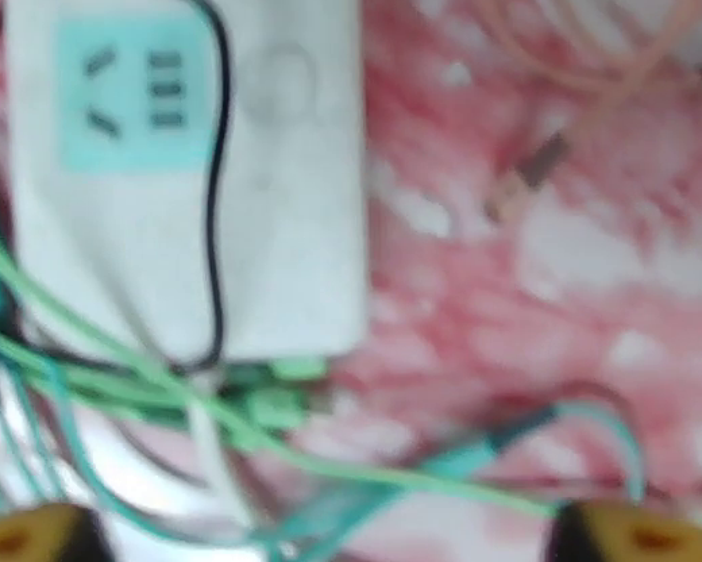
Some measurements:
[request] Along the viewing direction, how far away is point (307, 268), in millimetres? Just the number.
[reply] 199
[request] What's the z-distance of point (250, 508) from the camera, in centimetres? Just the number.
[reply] 23.6
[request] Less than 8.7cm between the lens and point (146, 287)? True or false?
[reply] False.
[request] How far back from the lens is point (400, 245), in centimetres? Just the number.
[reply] 23.2
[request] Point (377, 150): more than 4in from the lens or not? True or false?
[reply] True.
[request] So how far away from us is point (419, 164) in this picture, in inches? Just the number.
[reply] 9.0
